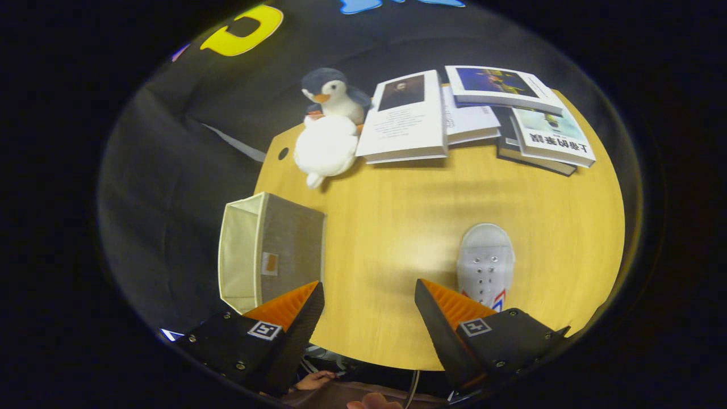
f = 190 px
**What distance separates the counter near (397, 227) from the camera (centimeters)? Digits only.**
33.9

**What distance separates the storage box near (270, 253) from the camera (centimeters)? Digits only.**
27.3

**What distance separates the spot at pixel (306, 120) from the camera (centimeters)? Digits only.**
39.6

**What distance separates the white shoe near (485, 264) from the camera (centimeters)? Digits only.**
20.7

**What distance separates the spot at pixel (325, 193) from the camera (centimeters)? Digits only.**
44.9

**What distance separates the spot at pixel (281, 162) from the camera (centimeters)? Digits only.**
61.3

